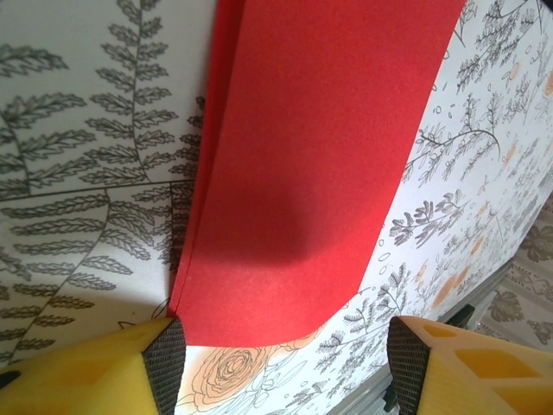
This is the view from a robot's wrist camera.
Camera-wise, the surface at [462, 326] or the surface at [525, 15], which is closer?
The surface at [525, 15].

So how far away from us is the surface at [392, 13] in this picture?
3.6 inches.

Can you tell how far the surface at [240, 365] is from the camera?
5.1 inches.

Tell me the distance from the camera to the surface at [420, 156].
5.9 inches.

